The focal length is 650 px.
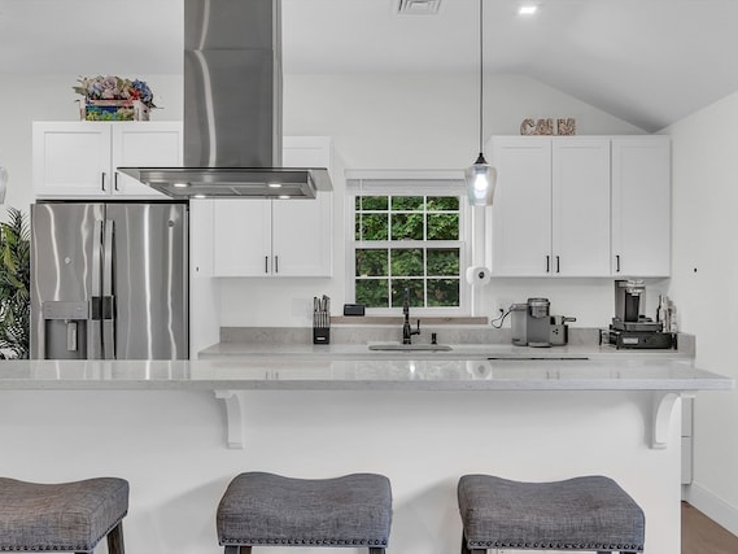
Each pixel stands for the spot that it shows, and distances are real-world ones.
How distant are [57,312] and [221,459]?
200cm

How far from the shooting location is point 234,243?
169 inches

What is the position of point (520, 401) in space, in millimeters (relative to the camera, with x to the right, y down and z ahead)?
(542, 445, 2323)

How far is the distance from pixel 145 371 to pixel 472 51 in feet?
9.95

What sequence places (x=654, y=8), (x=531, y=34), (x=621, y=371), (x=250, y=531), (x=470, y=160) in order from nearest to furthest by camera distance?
(x=250, y=531) → (x=621, y=371) → (x=654, y=8) → (x=531, y=34) → (x=470, y=160)

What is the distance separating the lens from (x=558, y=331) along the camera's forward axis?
4427 millimetres

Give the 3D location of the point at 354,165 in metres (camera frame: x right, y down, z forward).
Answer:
(-0.10, -0.80, 4.67)

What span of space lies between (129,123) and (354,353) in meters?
2.02

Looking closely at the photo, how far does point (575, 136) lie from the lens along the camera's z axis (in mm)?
4366

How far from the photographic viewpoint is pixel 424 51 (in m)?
4.18

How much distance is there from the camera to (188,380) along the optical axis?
6.56ft

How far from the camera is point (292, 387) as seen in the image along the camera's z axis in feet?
6.58

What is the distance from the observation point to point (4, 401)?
2.32 m

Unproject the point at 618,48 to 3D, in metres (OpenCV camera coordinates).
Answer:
(1.42, -1.31, 3.73)

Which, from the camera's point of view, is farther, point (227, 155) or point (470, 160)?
point (470, 160)

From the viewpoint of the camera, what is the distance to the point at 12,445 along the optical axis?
2.31m

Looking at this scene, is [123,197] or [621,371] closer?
[621,371]

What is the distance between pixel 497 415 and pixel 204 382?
1034 millimetres

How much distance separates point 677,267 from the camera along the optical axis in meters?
4.31

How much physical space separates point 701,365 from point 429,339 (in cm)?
172

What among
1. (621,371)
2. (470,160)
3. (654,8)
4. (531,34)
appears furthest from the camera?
(470,160)

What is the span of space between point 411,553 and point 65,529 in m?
1.16

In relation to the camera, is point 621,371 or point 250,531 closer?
point 250,531
